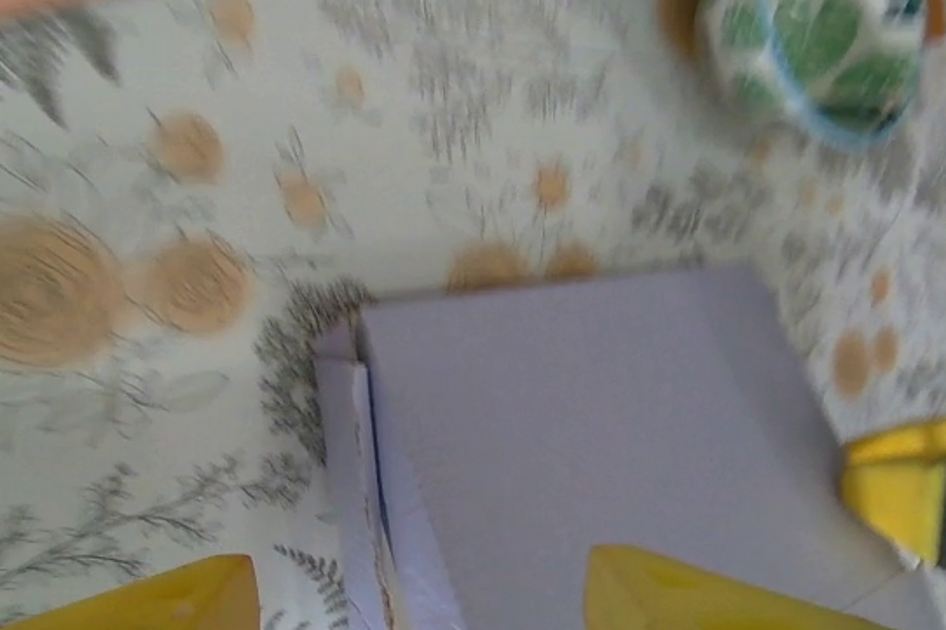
**Tapping the leaf-print bowl at (812, 16) on its left edge sends it which way, toward the centre or away from the centre of the image?
Options: away from the centre | toward the centre**
away from the centre

**Would nudging the camera leftward bring the leaf-print bowl at (812, 16) closer to the middle of the view?
Options: no | yes**
no

